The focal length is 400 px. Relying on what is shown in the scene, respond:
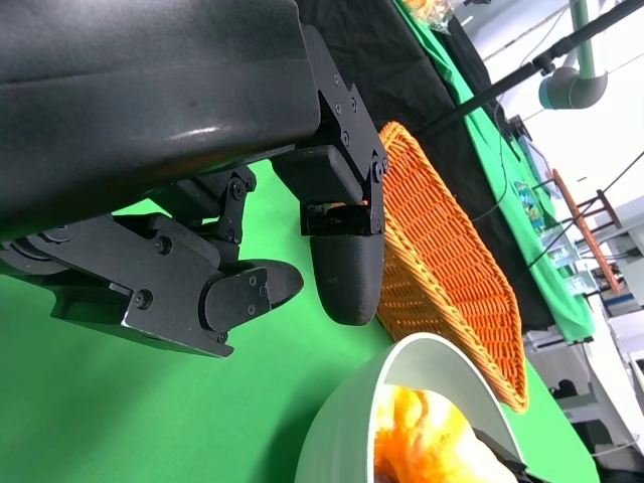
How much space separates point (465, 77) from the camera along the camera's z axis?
944mm

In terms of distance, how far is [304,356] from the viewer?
296 mm

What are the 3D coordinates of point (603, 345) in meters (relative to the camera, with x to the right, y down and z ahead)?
(0.852, 0.321, 1.211)

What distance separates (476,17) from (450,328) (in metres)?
1.316

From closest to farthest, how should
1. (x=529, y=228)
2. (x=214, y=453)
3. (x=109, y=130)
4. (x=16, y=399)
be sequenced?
(x=109, y=130), (x=16, y=399), (x=214, y=453), (x=529, y=228)

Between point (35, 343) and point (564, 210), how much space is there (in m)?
1.323

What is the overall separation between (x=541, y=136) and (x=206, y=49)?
1.840 m

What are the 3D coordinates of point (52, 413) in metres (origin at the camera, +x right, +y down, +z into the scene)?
(-0.121, 0.074, 0.169)

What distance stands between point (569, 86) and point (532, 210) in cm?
55.4

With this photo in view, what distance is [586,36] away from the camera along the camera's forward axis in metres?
0.635

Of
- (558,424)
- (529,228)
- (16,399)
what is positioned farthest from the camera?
(529,228)

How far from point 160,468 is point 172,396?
34 mm

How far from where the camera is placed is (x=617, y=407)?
1016 mm

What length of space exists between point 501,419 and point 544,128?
1631 millimetres

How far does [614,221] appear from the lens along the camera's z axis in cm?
101.8

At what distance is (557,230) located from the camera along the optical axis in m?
0.894

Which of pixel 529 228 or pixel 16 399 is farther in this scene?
pixel 529 228

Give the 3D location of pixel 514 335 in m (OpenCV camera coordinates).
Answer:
(0.211, 0.106, 0.447)

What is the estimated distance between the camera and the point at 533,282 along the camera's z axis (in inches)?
34.93

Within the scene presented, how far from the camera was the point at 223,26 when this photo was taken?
65mm

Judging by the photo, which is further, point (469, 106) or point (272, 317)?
point (469, 106)

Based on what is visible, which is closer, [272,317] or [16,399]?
[16,399]

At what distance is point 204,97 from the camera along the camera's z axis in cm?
6.1
